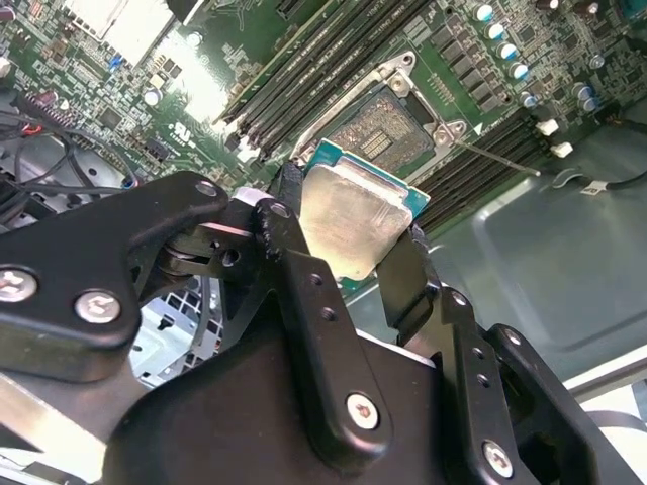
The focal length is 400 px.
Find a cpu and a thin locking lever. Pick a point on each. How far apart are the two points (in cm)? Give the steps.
Cpu: pixel (353, 214), depth ~ 14.3 cm
Thin locking lever: pixel (497, 158), depth ~ 26.8 cm
Offset across the image ~ 11.7 cm
Depth offset = 26.8 - 14.3 = 12.5 cm
Straight-line distance = sqrt(offset across the image**2 + depth offset**2) = sqrt(11.7**2 + 12.5**2) = 17.1 cm
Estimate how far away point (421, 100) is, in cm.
24.6
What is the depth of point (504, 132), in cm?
25.7
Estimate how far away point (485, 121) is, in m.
0.256
